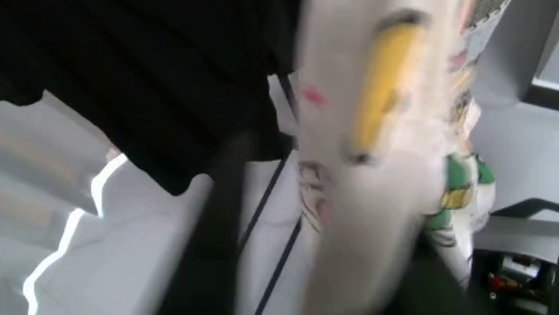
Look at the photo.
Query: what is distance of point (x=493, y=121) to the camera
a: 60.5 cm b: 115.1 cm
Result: b
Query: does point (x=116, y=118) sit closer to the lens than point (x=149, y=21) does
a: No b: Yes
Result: a
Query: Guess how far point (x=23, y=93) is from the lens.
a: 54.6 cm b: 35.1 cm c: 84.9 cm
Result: a
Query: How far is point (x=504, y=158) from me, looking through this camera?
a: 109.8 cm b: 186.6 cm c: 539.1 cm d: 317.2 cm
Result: a
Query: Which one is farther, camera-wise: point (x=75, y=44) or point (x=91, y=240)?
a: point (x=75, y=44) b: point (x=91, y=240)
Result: b
